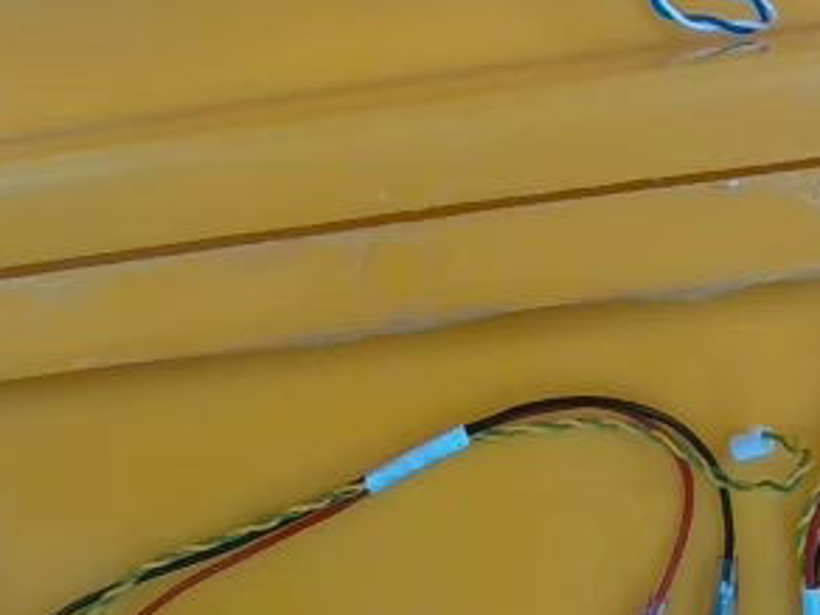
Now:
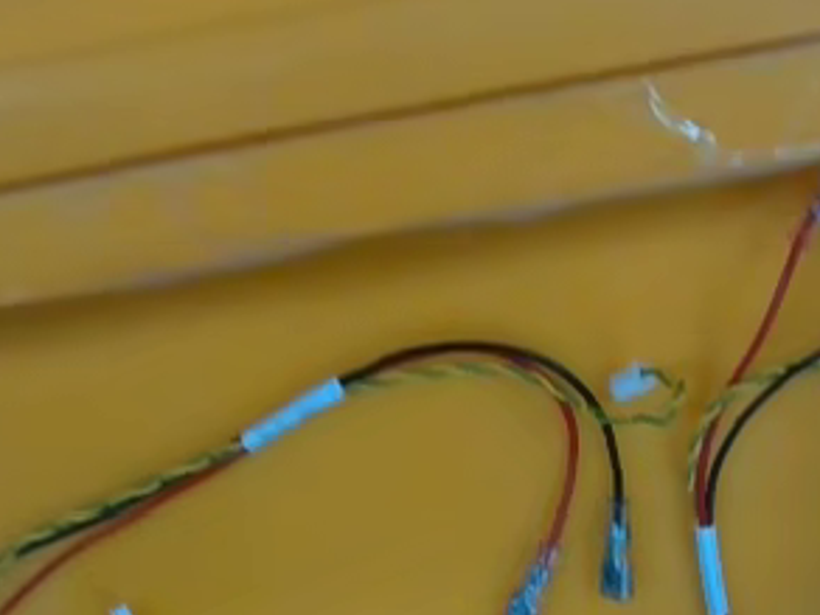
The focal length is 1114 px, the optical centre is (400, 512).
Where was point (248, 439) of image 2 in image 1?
[372, 481]
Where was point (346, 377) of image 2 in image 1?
[473, 426]
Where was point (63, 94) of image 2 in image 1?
[258, 161]
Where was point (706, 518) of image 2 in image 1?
[813, 580]
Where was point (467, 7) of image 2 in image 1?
[657, 96]
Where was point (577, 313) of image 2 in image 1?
[703, 375]
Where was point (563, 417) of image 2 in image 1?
[680, 474]
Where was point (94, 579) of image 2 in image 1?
[210, 609]
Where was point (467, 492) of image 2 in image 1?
[581, 543]
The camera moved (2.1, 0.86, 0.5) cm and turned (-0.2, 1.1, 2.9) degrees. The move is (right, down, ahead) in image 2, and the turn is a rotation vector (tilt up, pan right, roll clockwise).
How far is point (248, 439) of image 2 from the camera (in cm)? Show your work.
Match in image 1: (372, 481)
Lens distortion: small
Without the rotation = (372, 481) rotated by (0.2, -1.1, -2.9) degrees = (349, 479)
Parallax in x = 349 - 248 = 101 px
Pixels from centre = 349 - 400 = -51 px
Depth = (focal length · move right - pixels from centre · move ahead) / parallax = (1114 · 2.1 - (-51) · 0.5) / 101 = (2339.4 - (-25.5)) / 101 = 2364.9 / 101 = 23.4 cm
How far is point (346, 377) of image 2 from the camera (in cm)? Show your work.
Match in image 1: (473, 426)
Lens distortion: small
Without the rotation = (473, 426) rotated by (0.2, -1.1, -2.9) degrees = (447, 419)
Parallax in x = 447 - 346 = 101 px
Pixels from centre = 447 - 400 = 47 px
Depth = (focal length · move right - pixels from centre · move ahead) / parallax = (1114 · 2.1 - 47 · 0.5) / 101 = (2339.4 - 23.5) / 101 = 2315.9 / 101 = 22.9 cm
